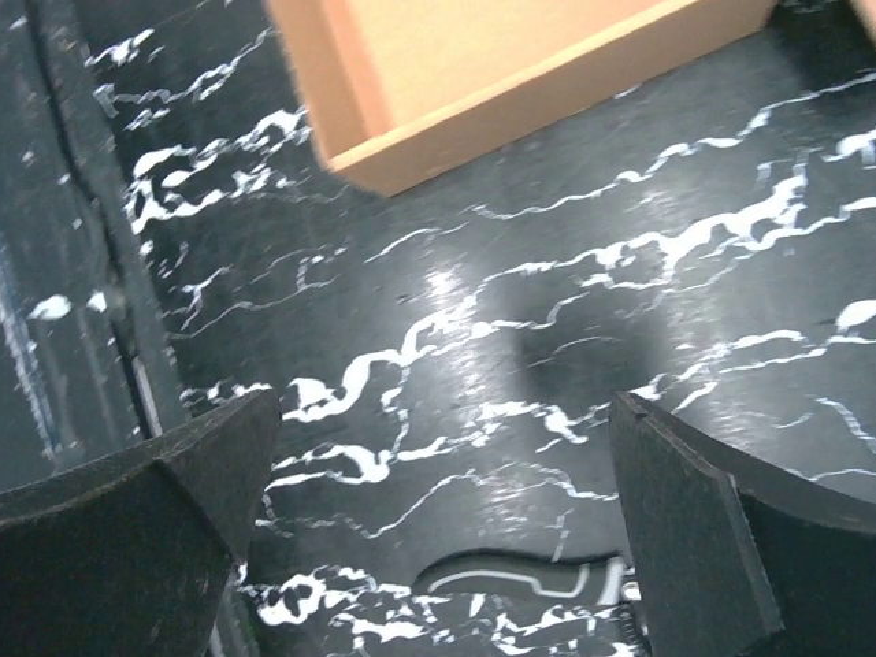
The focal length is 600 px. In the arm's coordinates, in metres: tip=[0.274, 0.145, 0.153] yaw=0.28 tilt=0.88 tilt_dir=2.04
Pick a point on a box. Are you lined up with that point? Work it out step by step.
Box: at (434, 78)
Where the gripper would land if it went straight down: (517, 365)
Gap right in the image ≈ -0.038 m
Gap up in the image ≈ 0.139 m
Image right, in the arm's axes = (cos(yaw), sin(yaw)) = (cos(0.28), sin(0.28)) = (0.961, 0.276)
Image up, in the arm's axes = (-sin(yaw), cos(yaw)) = (-0.276, 0.961)
Move = gap right × image right + gap up × image up = -0.038 × (0.961, 0.276) + 0.139 × (-0.276, 0.961) = (-0.075, 0.123) m
New position = tip + move = (0.274, 0.145) + (-0.075, 0.123) = (0.199, 0.268) m
Distance to move = √((-0.075)² + 0.123²) = 0.144 m
Lined up (within 0.02 m)? 0.144 ≥ 0.02, so no
